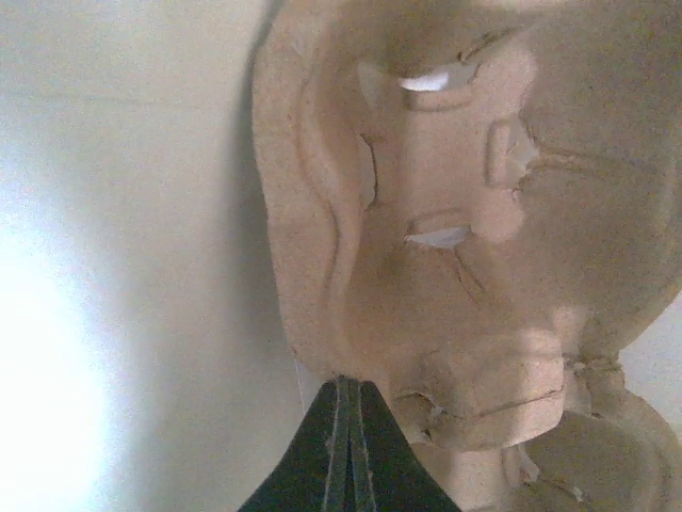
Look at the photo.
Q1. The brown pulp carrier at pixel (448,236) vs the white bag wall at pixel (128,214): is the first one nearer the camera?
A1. no

